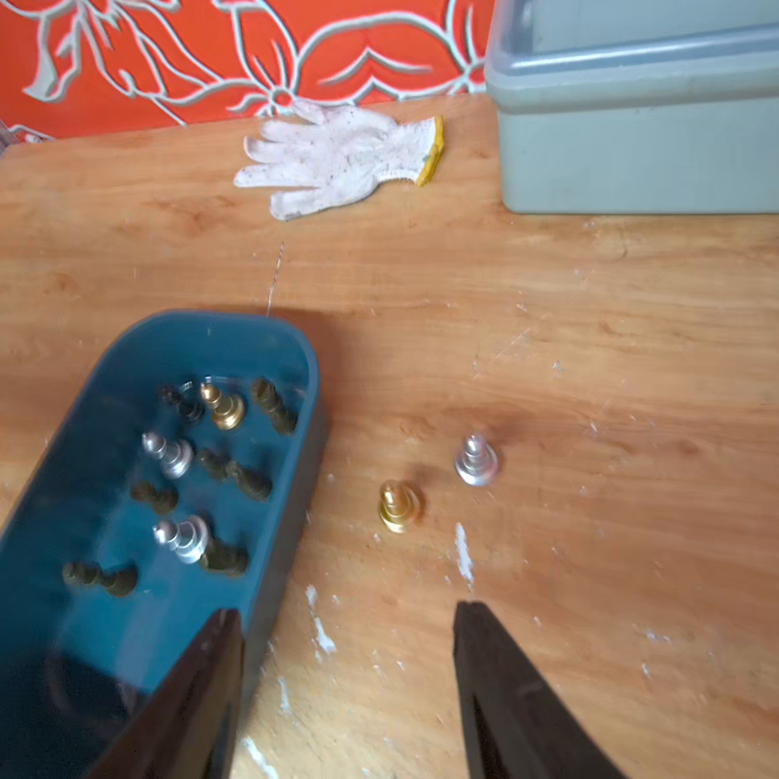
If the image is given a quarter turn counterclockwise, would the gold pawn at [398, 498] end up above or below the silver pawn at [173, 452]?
above
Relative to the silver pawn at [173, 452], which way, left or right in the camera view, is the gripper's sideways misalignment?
right
